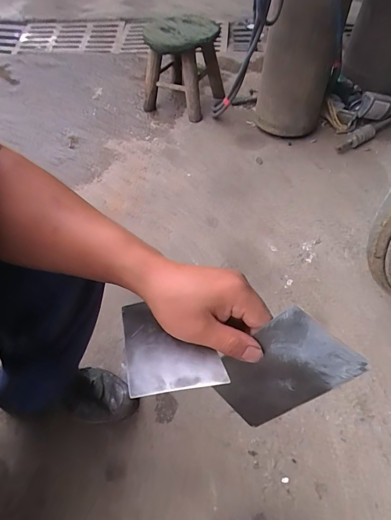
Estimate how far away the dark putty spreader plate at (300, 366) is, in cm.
30.2
